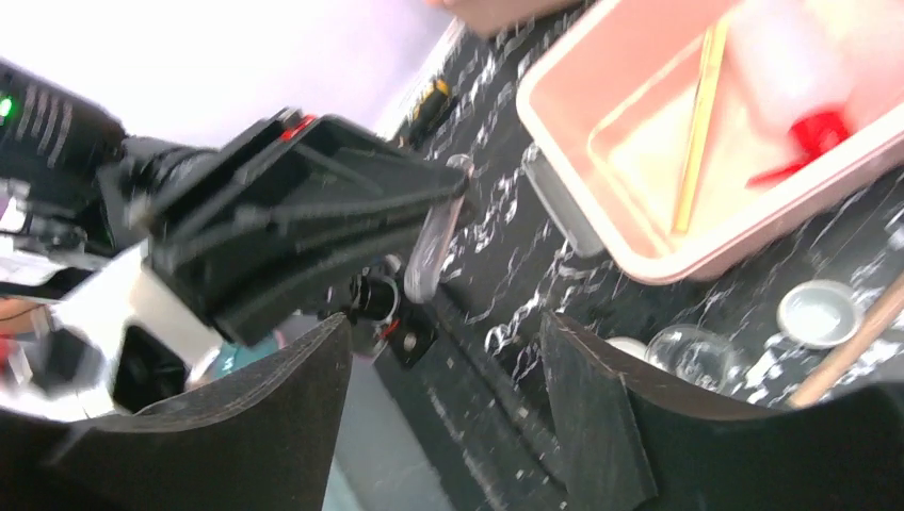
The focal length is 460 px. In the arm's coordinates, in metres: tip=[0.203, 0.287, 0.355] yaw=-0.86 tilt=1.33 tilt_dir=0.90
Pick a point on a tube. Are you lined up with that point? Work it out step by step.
Tube: pixel (432, 240)
Going straight down, the gripper lands at: (682, 396)
Gap right in the picture ≈ -0.018 m
Gap up in the picture ≈ 0.039 m
Picture right, in the arm's axes = (cos(yaw), sin(yaw)) = (cos(-0.86), sin(-0.86)) = (0.652, -0.758)
Picture up, in the arm's axes = (-sin(yaw), cos(yaw)) = (0.758, 0.652)
Move = gap right × picture right + gap up × picture up = -0.018 × (0.652, -0.758) + 0.039 × (0.758, 0.652) = (0.018, 0.039) m
Target = tip + move = (0.203, 0.287) + (0.018, 0.039) = (0.221, 0.326) m
Length of the move = √(0.018² + 0.039²) = 0.043 m
Lined up (within 0.02 m)? 0.043 ≥ 0.02, so no
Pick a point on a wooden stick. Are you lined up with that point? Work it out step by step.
Wooden stick: pixel (698, 117)
Going straight down, the gripper lands at: (682, 396)
Gap right in the picture ≈ 0.071 m
Gap up in the picture ≈ 0.223 m
Picture right, in the arm's axes = (cos(yaw), sin(yaw)) = (cos(-0.86), sin(-0.86)) = (0.652, -0.758)
Picture up, in the arm's axes = (-sin(yaw), cos(yaw)) = (0.758, 0.652)
Move = gap right × picture right + gap up × picture up = 0.071 × (0.652, -0.758) + 0.223 × (0.758, 0.652) = (0.215, 0.092) m
Target = tip + move = (0.203, 0.287) + (0.215, 0.092) = (0.418, 0.379) m
Length of the move = √(0.215² + 0.092²) = 0.234 m
Lined up (within 0.02 m)? 0.234 ≥ 0.02, so no
